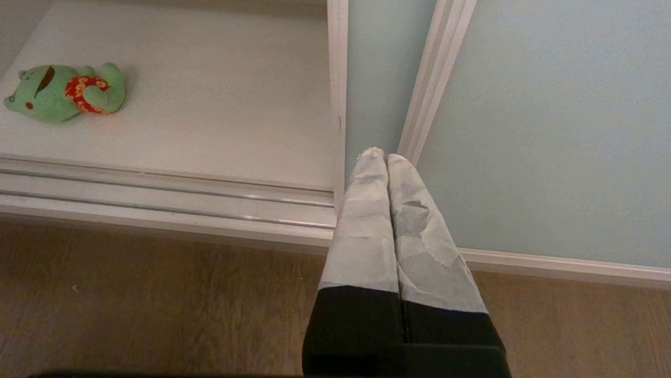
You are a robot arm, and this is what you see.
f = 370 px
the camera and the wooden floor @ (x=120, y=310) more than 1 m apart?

No

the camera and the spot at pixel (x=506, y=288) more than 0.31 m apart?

Yes

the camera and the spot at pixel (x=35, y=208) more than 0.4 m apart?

Yes

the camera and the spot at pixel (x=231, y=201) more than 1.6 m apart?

No

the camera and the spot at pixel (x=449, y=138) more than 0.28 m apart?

Yes

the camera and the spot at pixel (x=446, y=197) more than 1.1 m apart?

No

